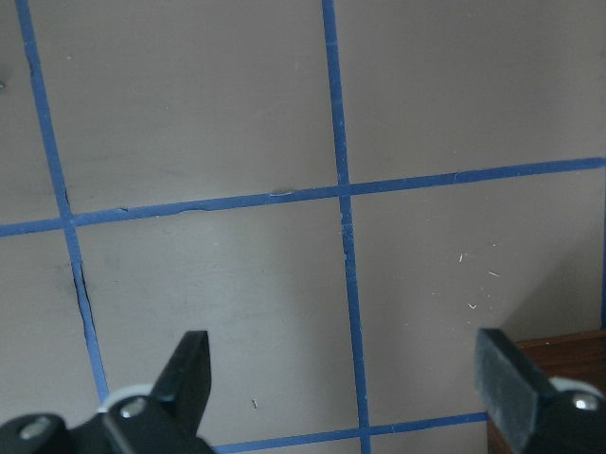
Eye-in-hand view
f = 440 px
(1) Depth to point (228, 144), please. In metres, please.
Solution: 0.373
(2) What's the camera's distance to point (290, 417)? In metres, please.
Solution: 0.424
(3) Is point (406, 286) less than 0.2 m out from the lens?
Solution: no
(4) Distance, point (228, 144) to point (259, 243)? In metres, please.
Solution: 0.090
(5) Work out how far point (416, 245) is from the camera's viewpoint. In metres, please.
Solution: 0.397
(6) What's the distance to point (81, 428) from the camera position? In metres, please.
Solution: 0.100
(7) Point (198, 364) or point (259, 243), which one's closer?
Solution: point (198, 364)
